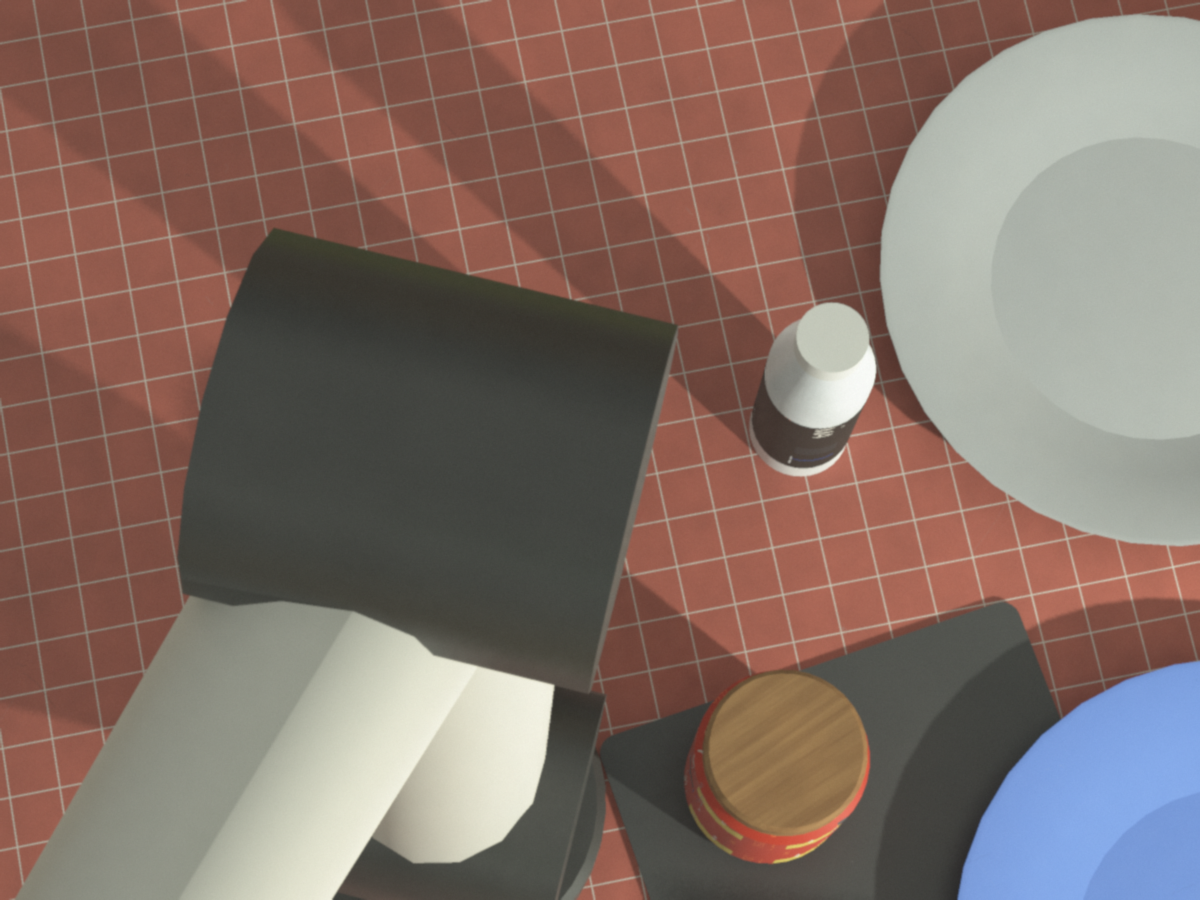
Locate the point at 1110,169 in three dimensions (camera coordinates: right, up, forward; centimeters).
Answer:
(24.3, 13.3, 126.9)

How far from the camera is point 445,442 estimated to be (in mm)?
688

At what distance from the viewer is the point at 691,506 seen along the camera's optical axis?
4.028 ft

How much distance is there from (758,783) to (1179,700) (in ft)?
0.720

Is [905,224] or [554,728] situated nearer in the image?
[554,728]

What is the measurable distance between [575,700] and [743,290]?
0.258 metres

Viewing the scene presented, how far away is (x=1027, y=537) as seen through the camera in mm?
1228

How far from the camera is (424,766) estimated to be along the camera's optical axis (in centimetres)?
90.6

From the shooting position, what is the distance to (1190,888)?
1183 mm

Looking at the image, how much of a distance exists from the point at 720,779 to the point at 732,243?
0.942 ft

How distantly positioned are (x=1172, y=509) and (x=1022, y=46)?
0.231m

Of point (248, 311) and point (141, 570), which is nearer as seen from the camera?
point (248, 311)

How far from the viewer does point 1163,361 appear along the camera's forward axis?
1.246m

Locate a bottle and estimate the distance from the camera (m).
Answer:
[812, 390], 1.119 m

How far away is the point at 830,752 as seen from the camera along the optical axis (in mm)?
1095

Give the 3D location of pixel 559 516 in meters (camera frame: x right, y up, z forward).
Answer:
(-0.010, -0.017, 0.687)

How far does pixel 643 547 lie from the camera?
4.011 feet

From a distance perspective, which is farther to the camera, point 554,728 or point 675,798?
point 675,798
